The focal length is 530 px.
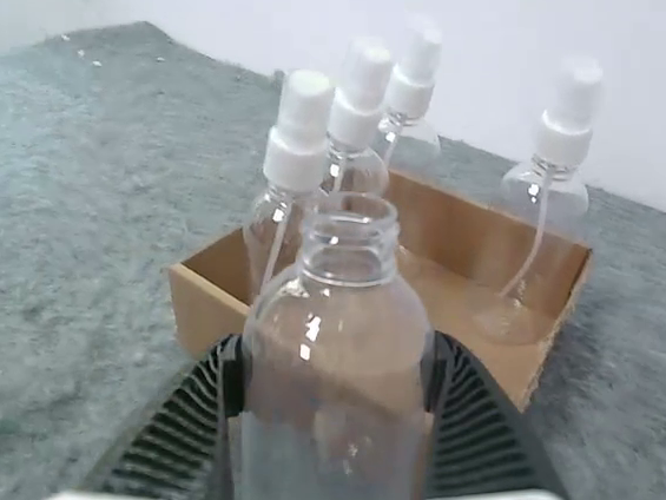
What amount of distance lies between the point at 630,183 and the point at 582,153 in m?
0.233

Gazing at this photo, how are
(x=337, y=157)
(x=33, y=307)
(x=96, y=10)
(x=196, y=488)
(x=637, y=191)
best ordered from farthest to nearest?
(x=96, y=10), (x=637, y=191), (x=33, y=307), (x=337, y=157), (x=196, y=488)

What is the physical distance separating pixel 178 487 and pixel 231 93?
1.674ft

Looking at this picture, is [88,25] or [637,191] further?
[88,25]

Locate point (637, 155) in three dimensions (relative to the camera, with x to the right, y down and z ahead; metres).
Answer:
(0.235, -0.073, 0.401)

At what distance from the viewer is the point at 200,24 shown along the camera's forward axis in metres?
0.627

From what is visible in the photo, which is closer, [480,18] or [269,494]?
[269,494]

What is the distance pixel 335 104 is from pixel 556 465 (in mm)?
183

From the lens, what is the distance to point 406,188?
306mm

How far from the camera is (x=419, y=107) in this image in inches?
10.35

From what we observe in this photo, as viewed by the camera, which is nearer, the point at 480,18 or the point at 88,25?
the point at 480,18

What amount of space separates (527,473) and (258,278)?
16.1 cm

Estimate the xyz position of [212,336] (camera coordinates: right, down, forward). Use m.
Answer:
(-0.056, 0.041, 0.253)

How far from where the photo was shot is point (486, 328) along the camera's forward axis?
294 mm

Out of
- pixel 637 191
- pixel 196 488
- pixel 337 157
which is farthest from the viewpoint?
pixel 637 191

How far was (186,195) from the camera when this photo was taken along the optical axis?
1.291ft

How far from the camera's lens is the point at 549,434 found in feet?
0.798

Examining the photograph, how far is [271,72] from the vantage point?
58.9 cm

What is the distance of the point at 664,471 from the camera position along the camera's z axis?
9.08 inches

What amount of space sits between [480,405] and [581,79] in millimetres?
155

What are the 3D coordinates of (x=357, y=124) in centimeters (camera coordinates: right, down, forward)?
(1.0, -5.3, 22.1)

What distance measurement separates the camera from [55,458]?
230 millimetres

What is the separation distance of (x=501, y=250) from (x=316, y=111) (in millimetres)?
141
